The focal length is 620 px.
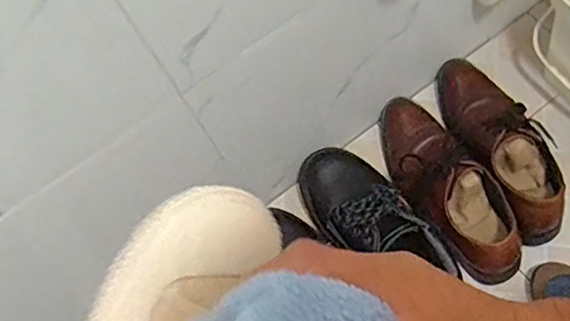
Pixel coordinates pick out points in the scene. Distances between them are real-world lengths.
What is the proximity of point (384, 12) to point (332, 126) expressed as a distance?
19.8 centimetres

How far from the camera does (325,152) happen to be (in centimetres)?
82.0

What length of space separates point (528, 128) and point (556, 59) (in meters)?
0.127

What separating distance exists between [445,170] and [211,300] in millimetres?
515

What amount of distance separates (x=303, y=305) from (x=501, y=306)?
0.099 m

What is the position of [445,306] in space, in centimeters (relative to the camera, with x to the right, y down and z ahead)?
(6.3, 5.8, 23.7)

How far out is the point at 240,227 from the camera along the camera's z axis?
311 millimetres

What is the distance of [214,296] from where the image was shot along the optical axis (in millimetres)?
296

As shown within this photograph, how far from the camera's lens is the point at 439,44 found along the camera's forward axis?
886 mm

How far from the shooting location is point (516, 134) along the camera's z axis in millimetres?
744

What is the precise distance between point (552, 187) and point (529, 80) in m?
0.201

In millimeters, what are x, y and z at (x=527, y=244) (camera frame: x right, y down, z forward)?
(310, 105, 755)

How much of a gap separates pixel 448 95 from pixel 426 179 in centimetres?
16.7

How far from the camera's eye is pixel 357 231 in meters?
0.705

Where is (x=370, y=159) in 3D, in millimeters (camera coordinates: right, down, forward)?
(122, -1, 881)

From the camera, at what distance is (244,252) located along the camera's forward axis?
308mm

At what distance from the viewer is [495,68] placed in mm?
904

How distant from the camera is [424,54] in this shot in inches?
34.88
